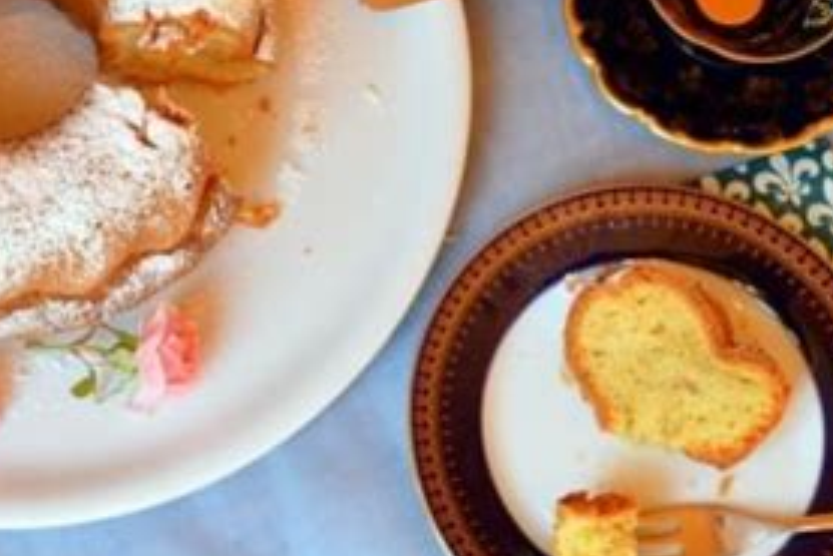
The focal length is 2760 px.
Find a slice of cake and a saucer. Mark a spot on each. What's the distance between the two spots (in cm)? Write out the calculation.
Slice of cake: at (672, 368), depth: about 106.2 cm
Saucer: at (702, 76), depth: about 108.7 cm
Difference across the image: about 11.4 cm
Depth difference = 108.7 - 106.2 = 2.5 cm
Straight-line distance = sqrt(difference across the image^2 + depth difference^2) = sqrt(11.4^2 + 2.5^2) = 11.7 cm
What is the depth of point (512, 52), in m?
1.106
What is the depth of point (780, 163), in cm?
108.7
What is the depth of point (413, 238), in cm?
106.8
